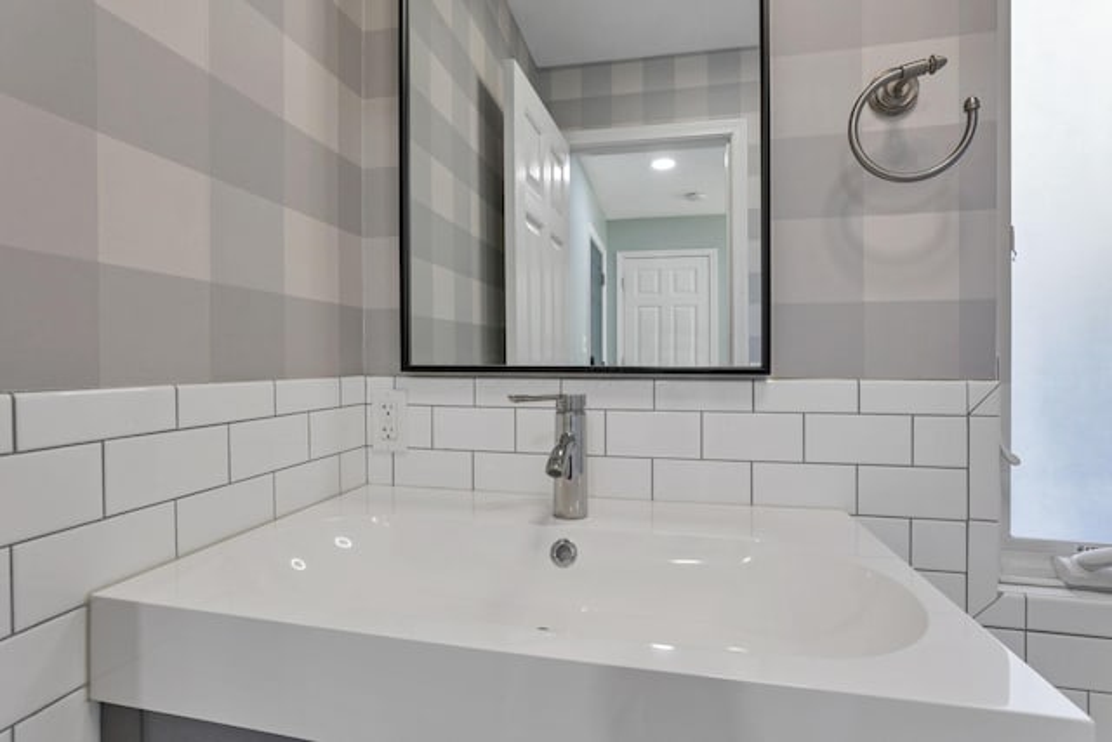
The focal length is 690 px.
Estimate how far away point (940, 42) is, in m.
0.978
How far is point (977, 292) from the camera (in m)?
0.969
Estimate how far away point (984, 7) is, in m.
0.963
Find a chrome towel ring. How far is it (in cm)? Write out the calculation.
Position in the image: (899, 103)
Edge pixels: (902, 65), (909, 181)
Span in the image = sqrt((909 - 902)^2 + (181 - 65)^2) = 116 px
Physical span: about 16.5 cm
Depth = focal length * physical span / span in the image = 690 * 16.5 / 116 = 98.1 cm
